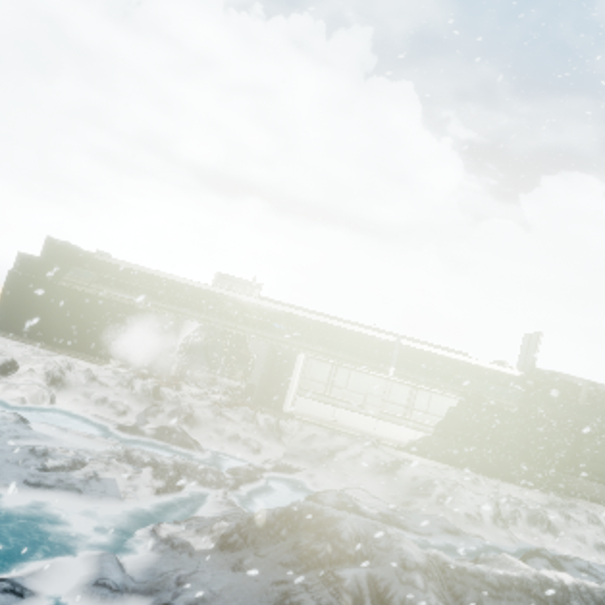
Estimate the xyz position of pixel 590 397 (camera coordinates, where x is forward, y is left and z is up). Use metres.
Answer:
(27.59, -13.21, -4.39)

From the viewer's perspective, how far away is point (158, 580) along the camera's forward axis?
10.6 metres

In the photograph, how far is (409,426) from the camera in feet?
87.0

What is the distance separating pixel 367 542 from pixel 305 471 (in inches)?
403

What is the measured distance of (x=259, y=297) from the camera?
3376 centimetres

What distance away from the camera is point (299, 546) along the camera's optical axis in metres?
11.7

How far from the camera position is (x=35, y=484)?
13.7 meters

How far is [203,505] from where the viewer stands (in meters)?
15.8

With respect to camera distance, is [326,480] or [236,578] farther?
[326,480]

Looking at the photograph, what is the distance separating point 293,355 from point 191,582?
17.1 metres

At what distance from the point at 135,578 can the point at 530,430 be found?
64.6 feet

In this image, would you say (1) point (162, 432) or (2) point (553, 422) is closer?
(1) point (162, 432)

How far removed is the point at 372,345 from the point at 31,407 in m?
14.7

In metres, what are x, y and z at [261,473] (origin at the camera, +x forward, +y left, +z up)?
(20.05, 1.24, -5.42)

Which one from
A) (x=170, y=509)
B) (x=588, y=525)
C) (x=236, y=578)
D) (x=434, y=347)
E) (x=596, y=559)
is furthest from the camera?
(x=434, y=347)

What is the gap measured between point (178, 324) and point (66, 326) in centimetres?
522

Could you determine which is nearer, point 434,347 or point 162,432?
point 162,432

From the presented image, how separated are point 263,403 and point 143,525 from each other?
45.4ft

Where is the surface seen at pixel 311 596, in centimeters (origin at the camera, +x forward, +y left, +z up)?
(1013, -18, -469)

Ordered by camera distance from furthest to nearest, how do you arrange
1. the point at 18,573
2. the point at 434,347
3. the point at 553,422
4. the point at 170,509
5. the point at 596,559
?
the point at 434,347 → the point at 553,422 → the point at 596,559 → the point at 170,509 → the point at 18,573

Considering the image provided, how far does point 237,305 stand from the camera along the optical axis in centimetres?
3035

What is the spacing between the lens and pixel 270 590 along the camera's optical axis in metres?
10.6

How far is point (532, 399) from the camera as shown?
1059 inches
